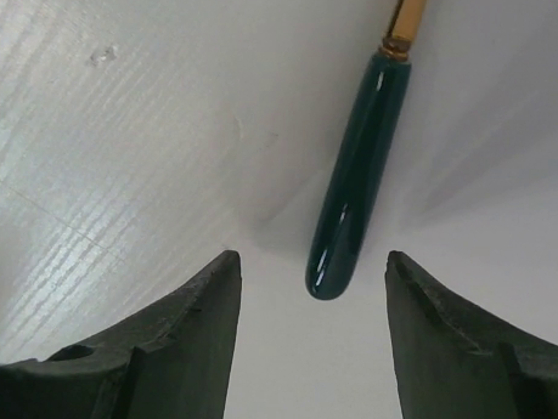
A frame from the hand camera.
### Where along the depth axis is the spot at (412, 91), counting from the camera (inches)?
4.9 in

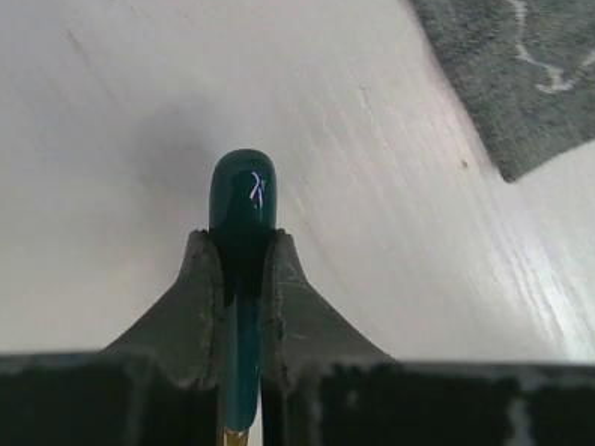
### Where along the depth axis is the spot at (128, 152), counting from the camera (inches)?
6.1 in

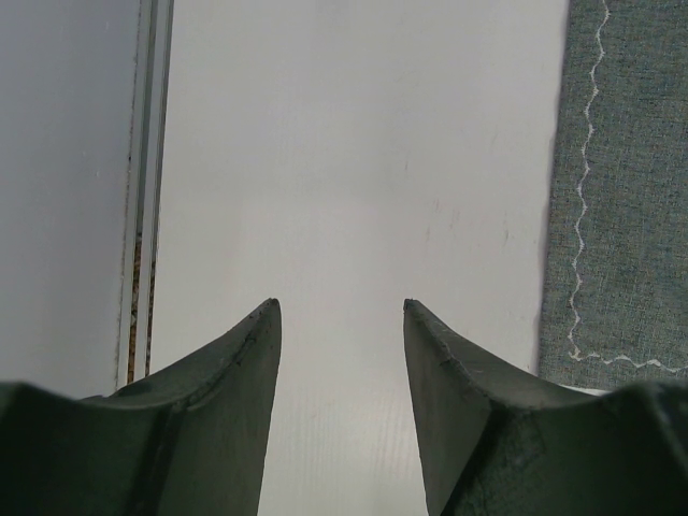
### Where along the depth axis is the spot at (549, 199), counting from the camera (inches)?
10.2 in

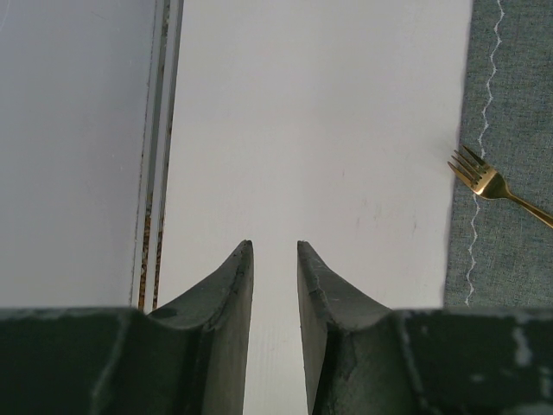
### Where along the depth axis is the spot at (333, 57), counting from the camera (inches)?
12.2 in

